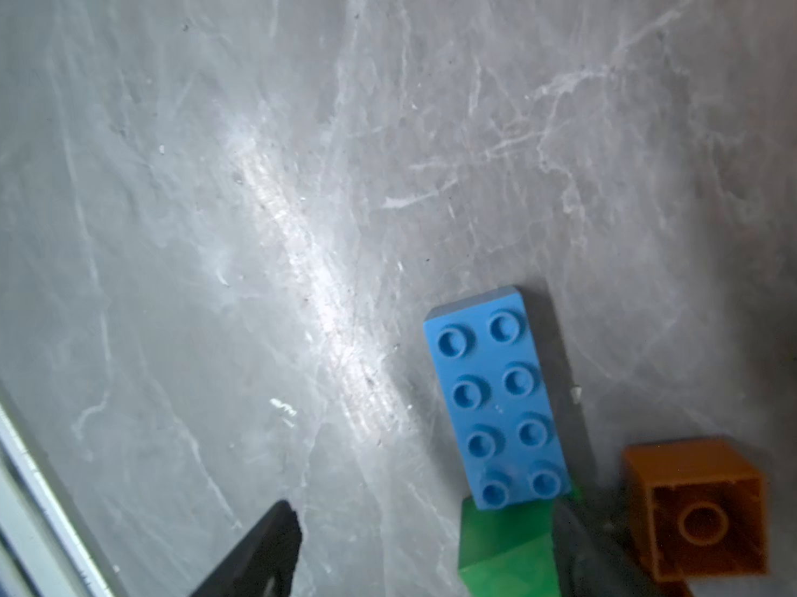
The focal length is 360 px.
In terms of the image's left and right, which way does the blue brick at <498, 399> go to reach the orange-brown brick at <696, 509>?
Right.
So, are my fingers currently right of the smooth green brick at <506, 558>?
Nope.
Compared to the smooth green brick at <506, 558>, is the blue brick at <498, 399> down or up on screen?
Up.
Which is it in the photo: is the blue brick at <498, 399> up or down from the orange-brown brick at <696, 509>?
Up.
